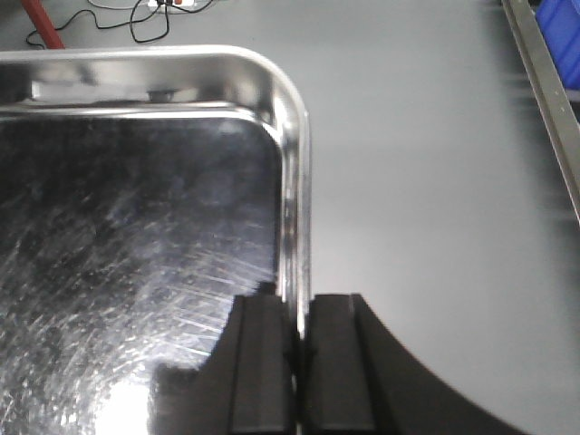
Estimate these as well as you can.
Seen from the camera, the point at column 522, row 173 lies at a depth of 138cm.
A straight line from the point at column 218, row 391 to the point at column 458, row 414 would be 4cm long.
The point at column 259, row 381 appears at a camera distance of 9cm.
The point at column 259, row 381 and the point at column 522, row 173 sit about 148cm from each other.
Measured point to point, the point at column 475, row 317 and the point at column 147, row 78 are 115cm apart.
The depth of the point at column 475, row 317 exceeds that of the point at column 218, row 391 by 107cm.
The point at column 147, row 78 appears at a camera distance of 19cm.
